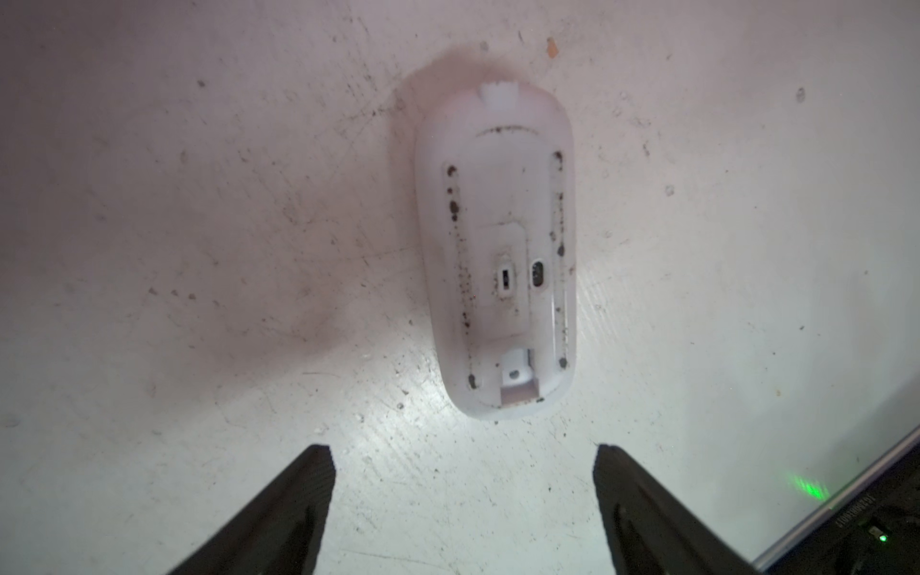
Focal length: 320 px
The white mouse at pixel (497, 258) on the left side of the tool?
(A) No
(B) Yes
Answer: (A) No
